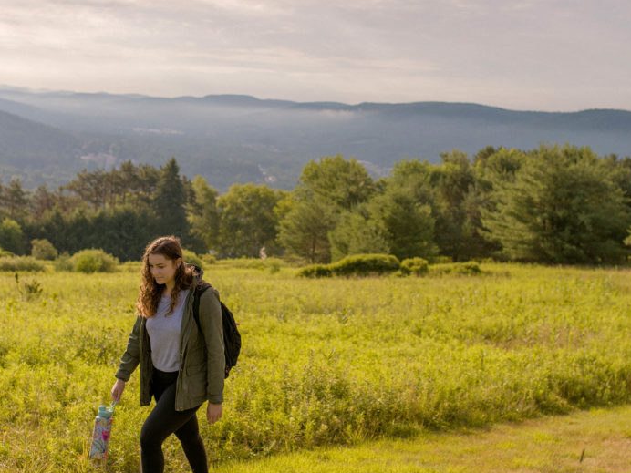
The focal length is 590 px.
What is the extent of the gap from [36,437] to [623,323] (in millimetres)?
13462

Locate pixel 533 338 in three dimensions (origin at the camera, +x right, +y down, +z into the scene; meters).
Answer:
(4.70, 2.21, 12.85)

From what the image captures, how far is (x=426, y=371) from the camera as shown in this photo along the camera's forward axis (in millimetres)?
9053

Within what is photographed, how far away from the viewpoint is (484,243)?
5488 centimetres

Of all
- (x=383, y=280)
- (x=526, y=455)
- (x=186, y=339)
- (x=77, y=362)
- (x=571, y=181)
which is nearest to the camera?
(x=186, y=339)

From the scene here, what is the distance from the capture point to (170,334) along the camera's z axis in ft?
15.0

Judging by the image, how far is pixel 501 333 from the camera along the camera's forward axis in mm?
13319

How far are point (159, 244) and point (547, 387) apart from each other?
726cm

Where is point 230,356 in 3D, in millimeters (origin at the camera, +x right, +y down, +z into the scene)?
(-705, 992, 4767)

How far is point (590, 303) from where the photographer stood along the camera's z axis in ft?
57.9

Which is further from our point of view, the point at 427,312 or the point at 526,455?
the point at 427,312

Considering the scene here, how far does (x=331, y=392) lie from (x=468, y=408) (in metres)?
2.04

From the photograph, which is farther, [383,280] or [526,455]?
[383,280]

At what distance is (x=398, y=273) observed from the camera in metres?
28.8

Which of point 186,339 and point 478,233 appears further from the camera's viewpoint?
point 478,233

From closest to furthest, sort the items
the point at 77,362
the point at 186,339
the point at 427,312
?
the point at 186,339 → the point at 77,362 → the point at 427,312

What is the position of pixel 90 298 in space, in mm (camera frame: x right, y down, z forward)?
(-6169, 1705, 15715)

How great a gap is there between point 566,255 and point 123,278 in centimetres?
2954

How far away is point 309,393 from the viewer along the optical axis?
7.61m

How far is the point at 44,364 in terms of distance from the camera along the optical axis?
854 centimetres

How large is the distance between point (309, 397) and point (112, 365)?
125 inches

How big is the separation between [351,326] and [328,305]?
299cm

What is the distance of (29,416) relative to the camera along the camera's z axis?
20.8 feet
